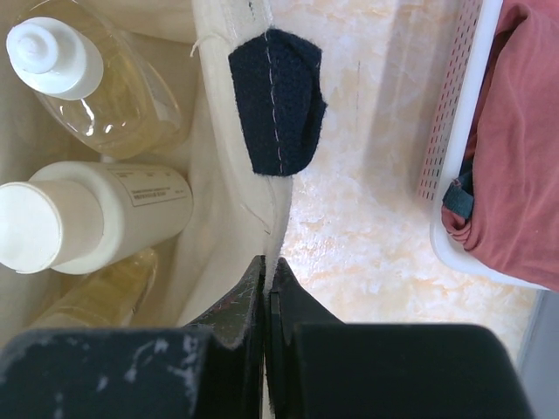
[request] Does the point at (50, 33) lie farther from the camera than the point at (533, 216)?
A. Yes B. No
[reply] B
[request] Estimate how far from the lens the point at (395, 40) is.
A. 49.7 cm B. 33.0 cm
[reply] B
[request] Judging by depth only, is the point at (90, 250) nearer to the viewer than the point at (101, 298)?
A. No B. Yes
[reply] B
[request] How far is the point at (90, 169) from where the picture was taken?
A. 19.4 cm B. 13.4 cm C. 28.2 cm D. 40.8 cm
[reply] A
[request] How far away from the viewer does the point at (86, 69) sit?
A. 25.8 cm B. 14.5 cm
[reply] B
